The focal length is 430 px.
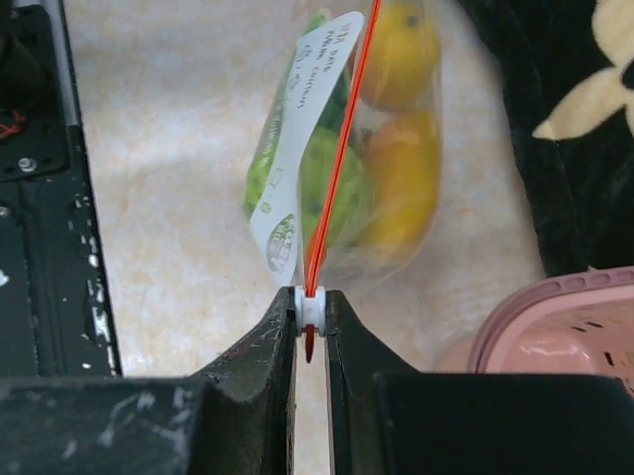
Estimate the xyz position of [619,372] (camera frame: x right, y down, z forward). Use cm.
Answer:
(25.7, 11.5, 35.3)

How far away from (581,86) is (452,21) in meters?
0.204

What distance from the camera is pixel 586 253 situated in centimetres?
33.7

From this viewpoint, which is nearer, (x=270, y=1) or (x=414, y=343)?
(x=414, y=343)

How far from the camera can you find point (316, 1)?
1.590ft

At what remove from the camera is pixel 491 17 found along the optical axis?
1.337ft

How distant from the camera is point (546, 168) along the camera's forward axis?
36.2cm

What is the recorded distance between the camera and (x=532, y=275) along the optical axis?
408 mm

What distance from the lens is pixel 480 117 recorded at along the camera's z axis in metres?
0.451

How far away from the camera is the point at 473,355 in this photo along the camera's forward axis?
226mm

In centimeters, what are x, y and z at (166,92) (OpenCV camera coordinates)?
(-15.9, -15.4, 45.2)

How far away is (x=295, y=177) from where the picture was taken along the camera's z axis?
183 millimetres

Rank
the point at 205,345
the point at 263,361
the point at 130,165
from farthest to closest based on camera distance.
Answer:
1. the point at 130,165
2. the point at 205,345
3. the point at 263,361

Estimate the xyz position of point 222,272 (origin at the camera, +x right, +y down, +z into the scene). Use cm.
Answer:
(-8.9, 3.3, 40.4)

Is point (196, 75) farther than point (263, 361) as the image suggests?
Yes

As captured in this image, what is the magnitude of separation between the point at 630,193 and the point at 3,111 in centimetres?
56.0

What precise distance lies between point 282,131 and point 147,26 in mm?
366

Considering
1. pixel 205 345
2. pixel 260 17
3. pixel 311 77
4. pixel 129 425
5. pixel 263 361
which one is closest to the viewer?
pixel 129 425

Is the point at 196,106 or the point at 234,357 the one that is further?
the point at 196,106

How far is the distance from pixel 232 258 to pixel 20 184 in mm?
221

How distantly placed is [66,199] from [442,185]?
372 mm

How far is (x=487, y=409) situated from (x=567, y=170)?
380mm

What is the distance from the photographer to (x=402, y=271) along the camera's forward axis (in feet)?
1.333
